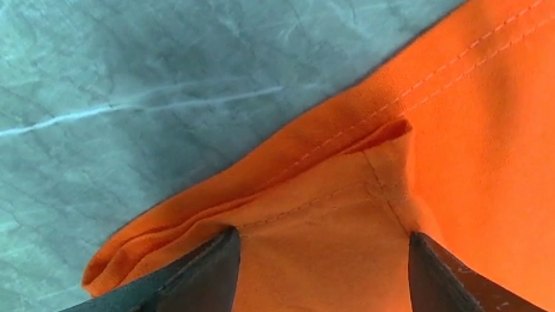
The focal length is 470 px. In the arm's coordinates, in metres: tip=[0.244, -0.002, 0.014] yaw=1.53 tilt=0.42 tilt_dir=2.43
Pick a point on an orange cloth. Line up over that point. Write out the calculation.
Orange cloth: at (544, 133)
Going straight down, the gripper lands at: (318, 235)
Error right in the picture ≈ 0.076 m
Error up in the picture ≈ 0.029 m
Picture right, in the arm's axes = (cos(yaw), sin(yaw)) = (cos(1.53), sin(1.53)) = (0.041, 0.999)
Picture up, in the arm's axes = (-sin(yaw), cos(yaw)) = (-0.999, 0.041)
Move = error right × picture right + error up × picture up = 0.076 × (0.041, 0.999) + 0.029 × (-0.999, 0.041) = (-0.026, 0.077) m
Target = tip + move = (0.244, -0.002) + (-0.026, 0.077) = (0.218, 0.075) m
Distance to move = √((-0.026)² + 0.077²) = 0.081 m
Lined up before moving (within 0.02 m)? 0.081 ≥ 0.02, so no
